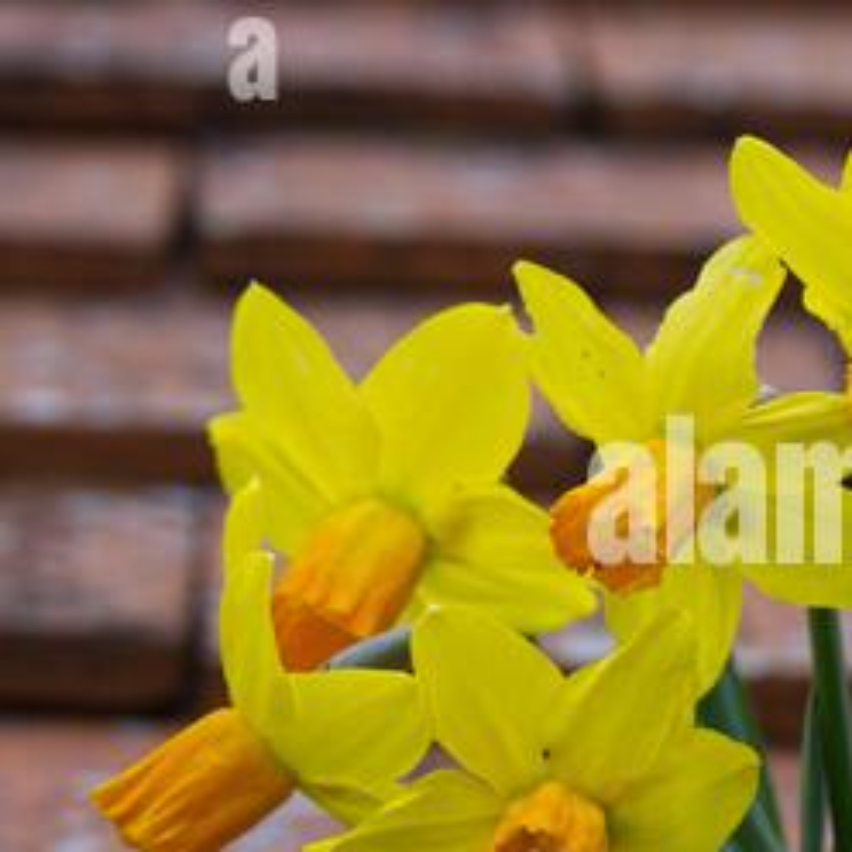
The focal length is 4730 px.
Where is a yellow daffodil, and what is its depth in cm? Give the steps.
Location: (681, 468)
Endpoints: (534, 266), (795, 602)
Apparent size = sqrt((795 - 534)^2 + (602 - 266)^2) = 425 px
Real size: about 6.8 cm
Distance = focal length * real size / apparent size = 4730 * 6.8 / 425 = 75.7 cm
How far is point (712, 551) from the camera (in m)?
0.755
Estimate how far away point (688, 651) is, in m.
0.744
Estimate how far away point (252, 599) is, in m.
0.764
